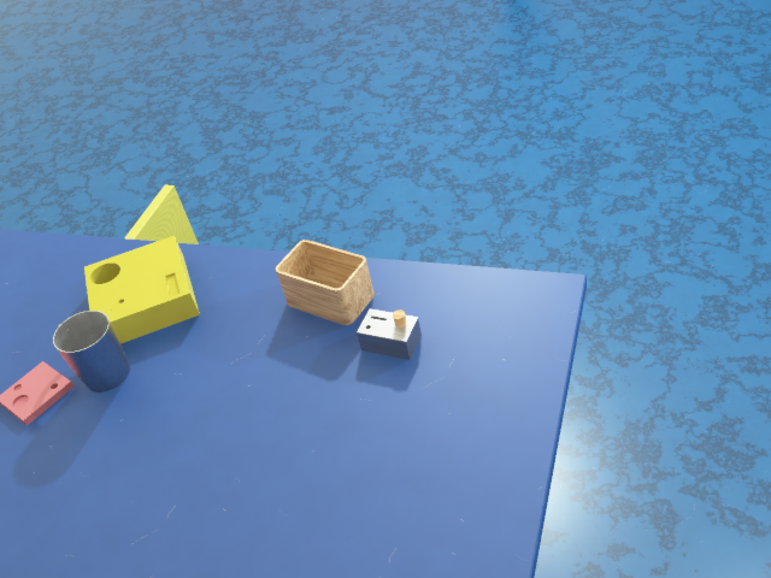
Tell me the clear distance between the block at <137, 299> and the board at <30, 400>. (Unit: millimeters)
74 mm

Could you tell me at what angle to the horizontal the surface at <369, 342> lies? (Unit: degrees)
90 deg

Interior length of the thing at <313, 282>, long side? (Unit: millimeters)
118 mm

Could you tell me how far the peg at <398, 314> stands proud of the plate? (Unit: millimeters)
18 mm

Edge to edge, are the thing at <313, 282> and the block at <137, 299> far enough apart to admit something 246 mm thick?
No

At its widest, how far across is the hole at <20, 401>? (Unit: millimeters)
24 mm

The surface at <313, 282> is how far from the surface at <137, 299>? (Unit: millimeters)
296 mm

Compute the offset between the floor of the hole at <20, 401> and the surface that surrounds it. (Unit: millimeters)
5 mm

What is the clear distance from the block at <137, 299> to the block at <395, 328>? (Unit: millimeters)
291 mm

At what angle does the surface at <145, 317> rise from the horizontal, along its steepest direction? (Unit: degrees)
89 deg

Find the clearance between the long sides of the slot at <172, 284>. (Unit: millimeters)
17 mm

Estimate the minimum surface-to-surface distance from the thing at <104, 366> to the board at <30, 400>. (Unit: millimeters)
16 mm

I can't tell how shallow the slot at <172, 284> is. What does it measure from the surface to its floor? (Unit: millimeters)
5 mm

